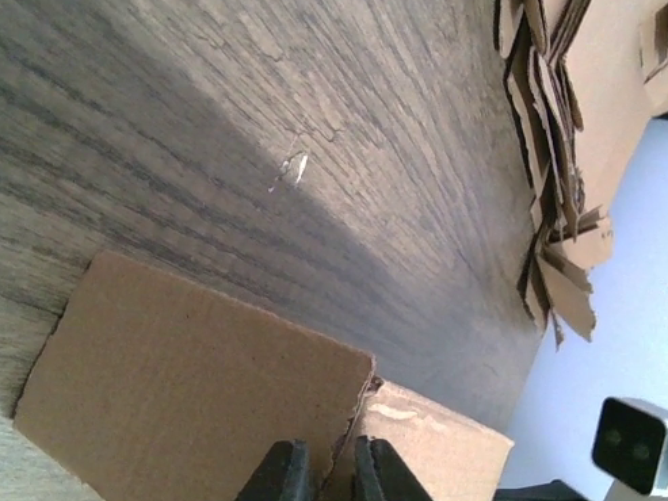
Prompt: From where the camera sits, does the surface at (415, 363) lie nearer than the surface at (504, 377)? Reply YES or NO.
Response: YES

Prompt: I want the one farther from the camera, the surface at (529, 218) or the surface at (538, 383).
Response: The surface at (538, 383), it's more distant.

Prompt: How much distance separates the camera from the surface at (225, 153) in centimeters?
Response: Maybe 17.4 centimetres.

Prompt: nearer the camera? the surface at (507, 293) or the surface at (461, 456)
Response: The surface at (461, 456) is the nearer one.

